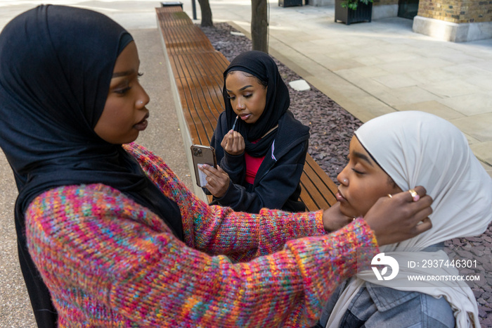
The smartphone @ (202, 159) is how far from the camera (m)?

2.037 m.

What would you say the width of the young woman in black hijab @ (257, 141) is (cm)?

33.8 cm.

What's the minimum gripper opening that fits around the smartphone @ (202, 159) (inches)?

3.0 in.

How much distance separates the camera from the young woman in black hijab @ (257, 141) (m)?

2.200 m.

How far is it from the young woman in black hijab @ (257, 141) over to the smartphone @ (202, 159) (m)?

0.255 m.

